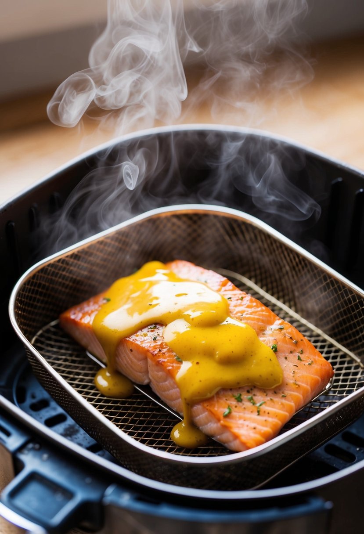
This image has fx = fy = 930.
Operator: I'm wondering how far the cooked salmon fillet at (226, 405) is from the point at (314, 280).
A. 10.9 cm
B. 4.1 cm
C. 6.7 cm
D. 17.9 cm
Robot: A. 10.9 cm
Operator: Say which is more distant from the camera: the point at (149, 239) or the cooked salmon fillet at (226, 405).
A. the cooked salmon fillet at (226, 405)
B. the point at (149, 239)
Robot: B. the point at (149, 239)
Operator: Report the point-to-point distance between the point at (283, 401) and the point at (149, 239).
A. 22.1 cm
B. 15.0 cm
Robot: B. 15.0 cm
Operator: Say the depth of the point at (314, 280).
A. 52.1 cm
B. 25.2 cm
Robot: A. 52.1 cm
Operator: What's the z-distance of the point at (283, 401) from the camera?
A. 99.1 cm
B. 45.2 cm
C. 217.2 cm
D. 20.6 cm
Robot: B. 45.2 cm
